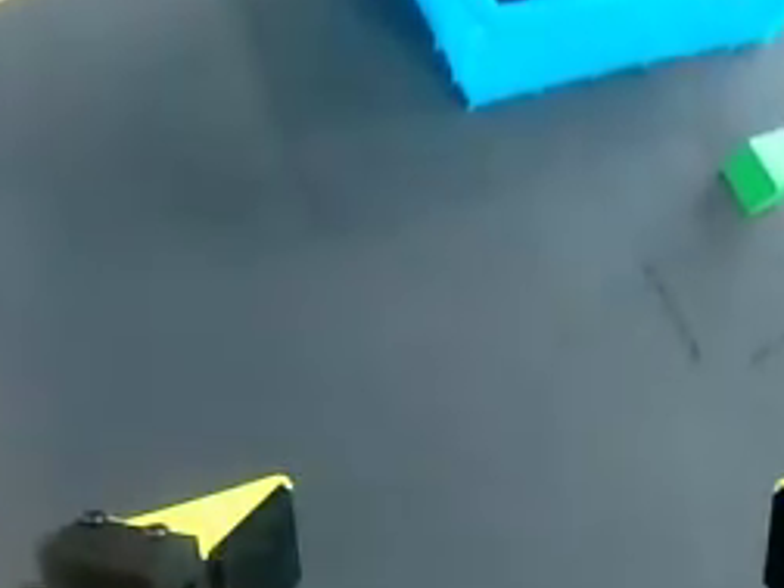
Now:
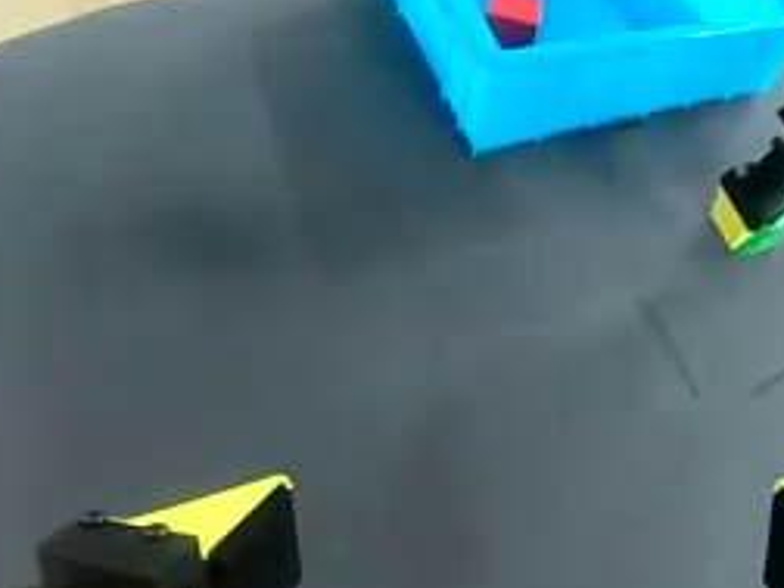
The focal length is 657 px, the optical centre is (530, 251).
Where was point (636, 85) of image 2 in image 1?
[639, 38]
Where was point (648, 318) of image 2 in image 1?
[651, 284]
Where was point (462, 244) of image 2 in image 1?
[459, 206]
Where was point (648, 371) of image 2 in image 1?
[650, 337]
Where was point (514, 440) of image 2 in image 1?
[515, 410]
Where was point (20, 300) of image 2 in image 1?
[11, 282]
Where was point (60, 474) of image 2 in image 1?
[62, 460]
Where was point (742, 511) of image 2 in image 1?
[741, 480]
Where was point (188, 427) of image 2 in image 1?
[186, 407]
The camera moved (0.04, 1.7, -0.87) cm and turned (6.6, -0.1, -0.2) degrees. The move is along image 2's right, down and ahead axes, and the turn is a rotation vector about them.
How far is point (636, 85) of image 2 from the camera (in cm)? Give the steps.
In image 1: (639, 38)
Lens distortion: too large to triangulate
Estimated depth ≈ 33.5 cm
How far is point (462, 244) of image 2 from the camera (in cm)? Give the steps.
In image 1: (459, 206)
Lens distortion: small
Corrected for the turn = (459, 206) rotated by (-6.6, 0.1, 0.2) degrees = (460, 282)
Disparity in y = 282 - 244 = 38 px
Pixels from centre = 282 - 251 = 31 px
Depth = (focal length * move down - pixels from centre * move ahead) / disparity = (657 * 1.7 - 31 * (-0.87)) / 38 = (1116.9 - (-26.97)) / 38 = 1143.87 / 38 = 30.1 cm
